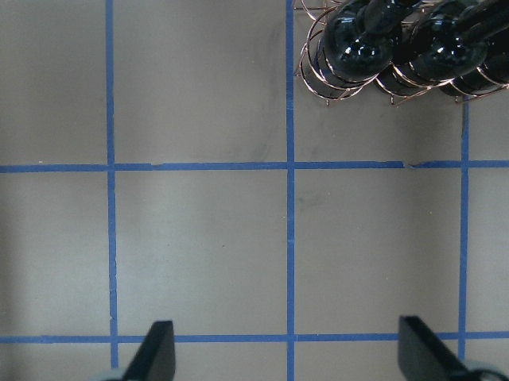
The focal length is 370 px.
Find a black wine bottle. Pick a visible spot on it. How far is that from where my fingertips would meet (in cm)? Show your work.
Where the fingertips would meet: pixel (284, 326), depth ≈ 16.0 cm
Black wine bottle: pixel (448, 45), depth ≈ 32.6 cm
Ahead = object depth − fingertip depth = 32.6 − 16.0 = 16.6 cm
Right of the fingertips ≈ 15.8 cm
Down from the fingertips ≈ -18.7 cm
Straight-line distance = √(ahead² + right² + down²) = √(16.6² + 15.8² + (-18.7)²) = 29.6 cm
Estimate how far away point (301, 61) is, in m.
0.48
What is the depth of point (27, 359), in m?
0.51
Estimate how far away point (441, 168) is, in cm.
50.0
